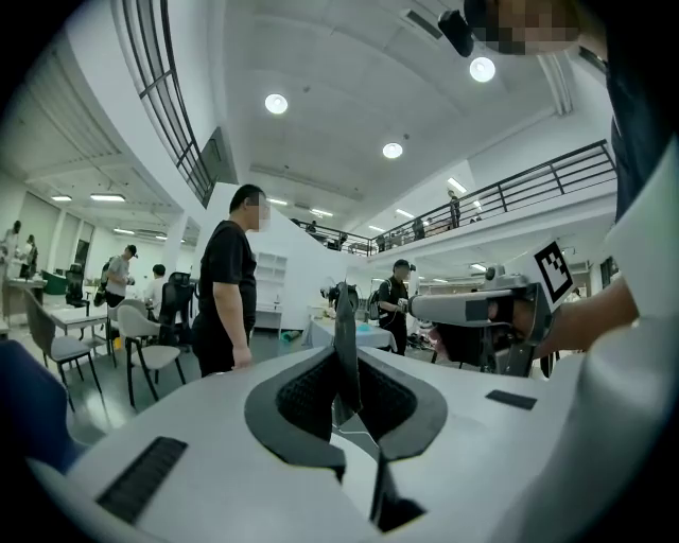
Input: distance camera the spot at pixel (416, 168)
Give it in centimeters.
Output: Approx. 561.5 cm
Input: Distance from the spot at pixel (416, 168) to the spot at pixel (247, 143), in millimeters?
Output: Approx. 6968 mm
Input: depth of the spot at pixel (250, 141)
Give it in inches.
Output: Approx. 194.1 in
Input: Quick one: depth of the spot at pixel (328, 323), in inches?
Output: Approx. 76.8 in
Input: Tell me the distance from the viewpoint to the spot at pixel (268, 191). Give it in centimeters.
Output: Approx. 828.9 cm
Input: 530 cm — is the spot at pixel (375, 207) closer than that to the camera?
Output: No
